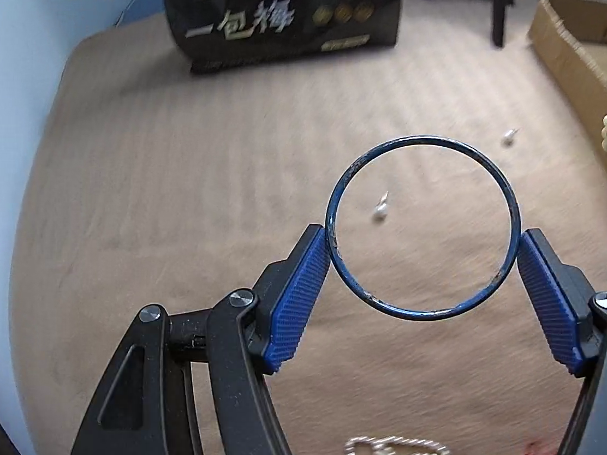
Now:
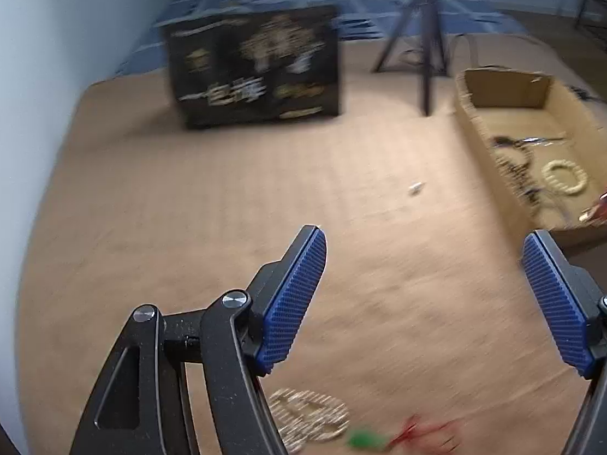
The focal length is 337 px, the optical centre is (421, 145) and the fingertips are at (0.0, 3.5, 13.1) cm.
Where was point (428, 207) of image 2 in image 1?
[528, 162]
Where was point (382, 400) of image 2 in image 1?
[496, 429]
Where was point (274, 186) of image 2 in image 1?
[317, 141]
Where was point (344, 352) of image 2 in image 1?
[444, 375]
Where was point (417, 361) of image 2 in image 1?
[539, 372]
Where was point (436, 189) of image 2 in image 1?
[532, 137]
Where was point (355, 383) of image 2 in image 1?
[460, 414]
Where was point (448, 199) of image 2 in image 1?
[549, 151]
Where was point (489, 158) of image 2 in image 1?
[605, 98]
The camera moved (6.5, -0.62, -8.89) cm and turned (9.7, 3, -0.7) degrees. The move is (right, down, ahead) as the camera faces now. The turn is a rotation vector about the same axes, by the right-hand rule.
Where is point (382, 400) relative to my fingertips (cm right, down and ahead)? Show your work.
Match in image 1: (496, 429)
Lens distortion: too large to triangulate
Depth ~ 20.2 cm
Right of the camera ~ -3.0 cm
Down from the camera ~ 19.5 cm
Offset = (right, down, depth) - fingertips = (-3.0, 19.5, 20.2) - (0.0, 3.5, 13.1) = (-3.0, 16.0, 7.1) cm
Between the fingers? no
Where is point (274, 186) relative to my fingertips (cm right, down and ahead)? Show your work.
Match in image 1: (317, 141)
Lens distortion: too large to triangulate
Depth ~ 33.9 cm
Right of the camera ~ -16.0 cm
Down from the camera ~ 4.4 cm
Offset = (right, down, depth) - fingertips = (-16.0, 4.4, 33.9) - (0.0, 3.5, 13.1) = (-16.0, 0.9, 20.8) cm
Between the fingers? no
